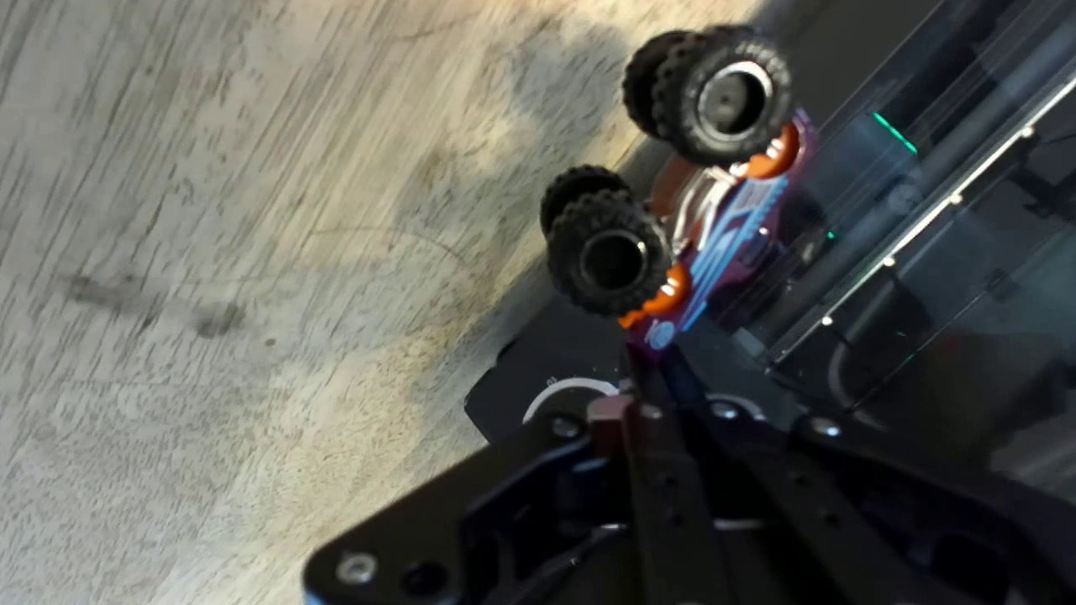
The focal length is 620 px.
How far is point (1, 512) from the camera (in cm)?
17.3
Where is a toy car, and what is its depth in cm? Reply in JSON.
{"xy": [644, 257], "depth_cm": 13.3}
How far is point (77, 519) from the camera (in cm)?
19.3
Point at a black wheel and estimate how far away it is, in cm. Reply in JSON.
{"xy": [610, 261], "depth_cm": 13.5}
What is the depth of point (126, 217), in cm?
13.6
